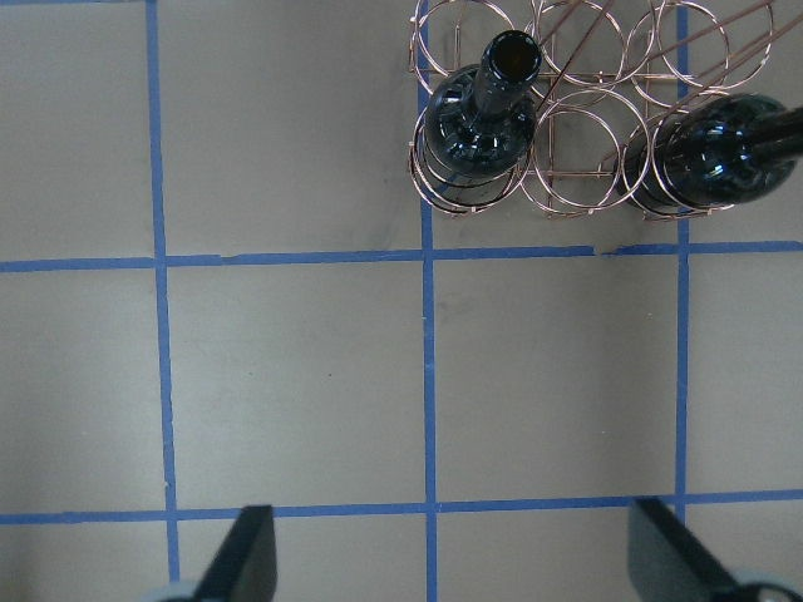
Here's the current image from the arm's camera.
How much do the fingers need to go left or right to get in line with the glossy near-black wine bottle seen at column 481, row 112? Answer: Right: 0.031 m
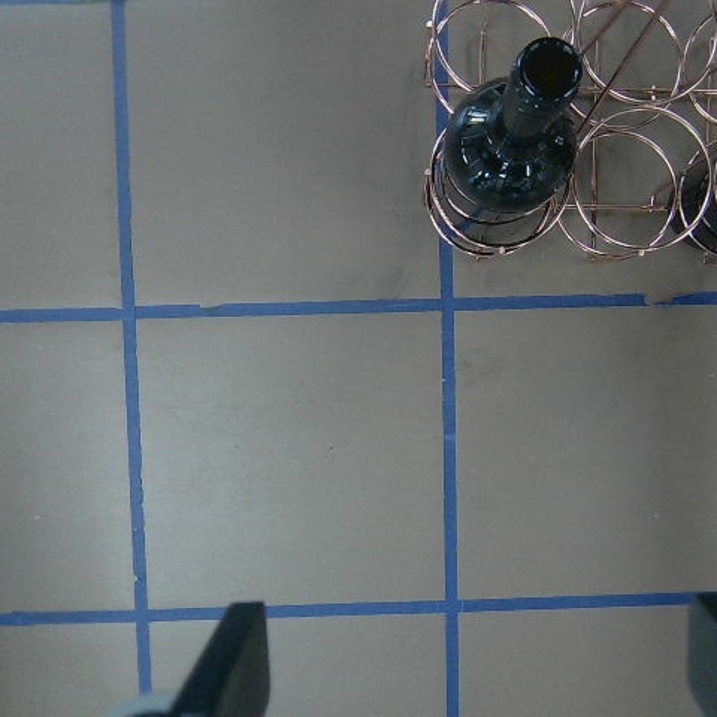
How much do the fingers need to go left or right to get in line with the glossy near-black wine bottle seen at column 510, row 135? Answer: Right: 0.030 m
